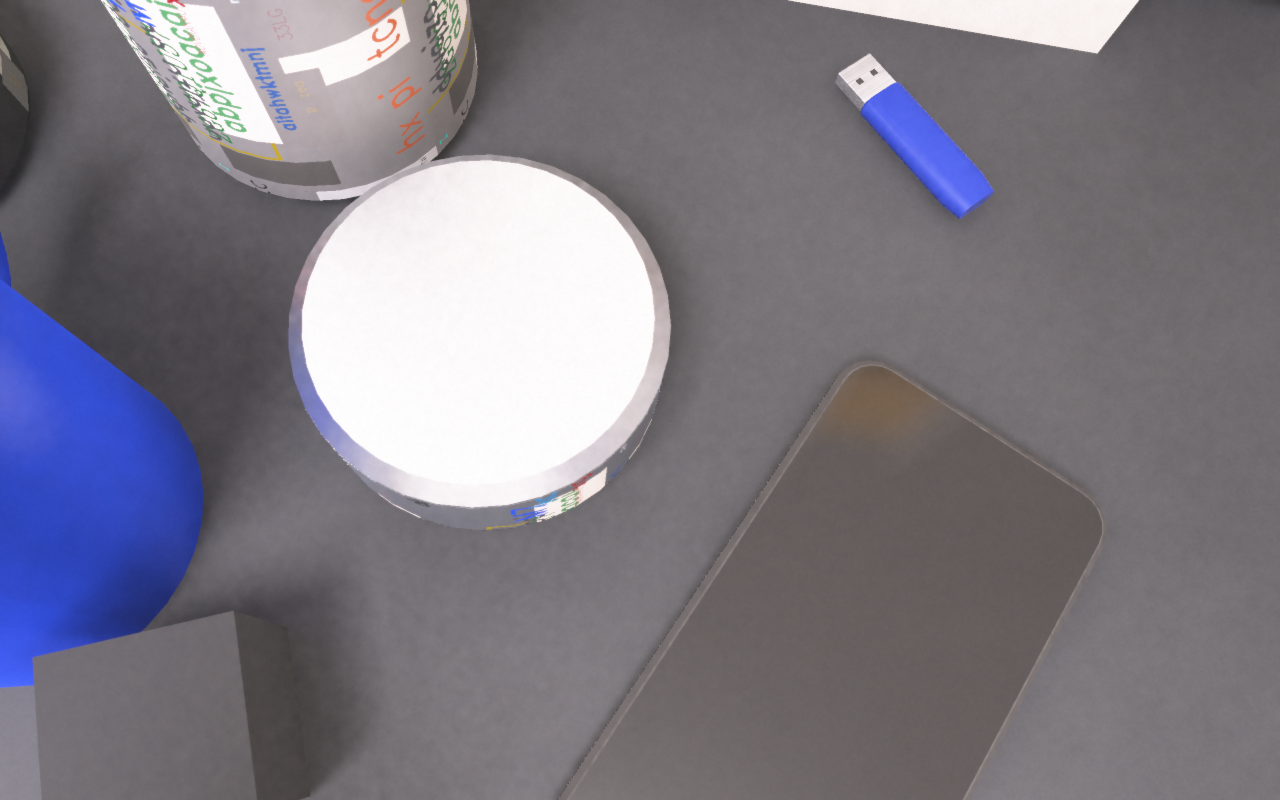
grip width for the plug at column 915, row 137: 14 mm
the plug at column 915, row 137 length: 54 mm
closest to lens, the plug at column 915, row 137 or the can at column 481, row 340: The can
